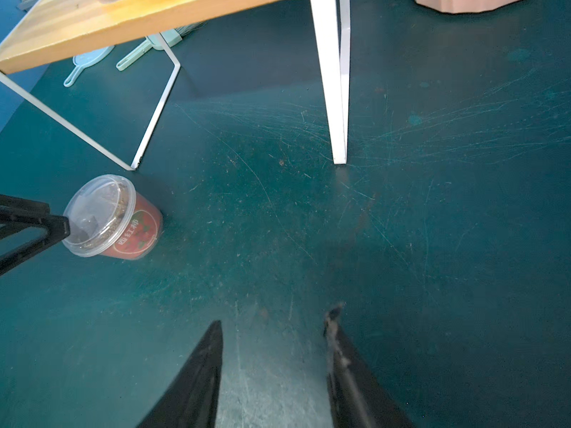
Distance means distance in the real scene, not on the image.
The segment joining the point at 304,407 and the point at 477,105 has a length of 30.0 centimeters.
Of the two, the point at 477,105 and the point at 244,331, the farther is the point at 477,105.
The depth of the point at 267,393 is 19.3 centimeters.
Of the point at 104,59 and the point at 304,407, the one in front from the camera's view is the point at 304,407.
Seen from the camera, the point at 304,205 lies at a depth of 25.0 centimeters.
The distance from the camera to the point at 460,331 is 18.4 centimeters.
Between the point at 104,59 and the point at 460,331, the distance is 75.3 centimeters.
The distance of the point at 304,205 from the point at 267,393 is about 15.5 centimeters.
